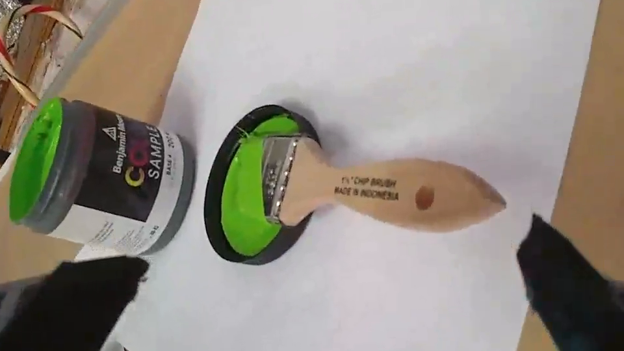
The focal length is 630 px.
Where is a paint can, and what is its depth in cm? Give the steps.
Position in the image: (105, 178)
Edges: (81, 243), (124, 116)
Apparent size = √((124 - 81)² + (243 - 116)²) = 134 px
Real size ≈ 6.8 cm
Depth = focal length × real size / apparent size = 630 × 6.8 / 134 = 32.0 cm
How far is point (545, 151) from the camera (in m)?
0.19
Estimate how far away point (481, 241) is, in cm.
19.4
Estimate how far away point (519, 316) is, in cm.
17.6
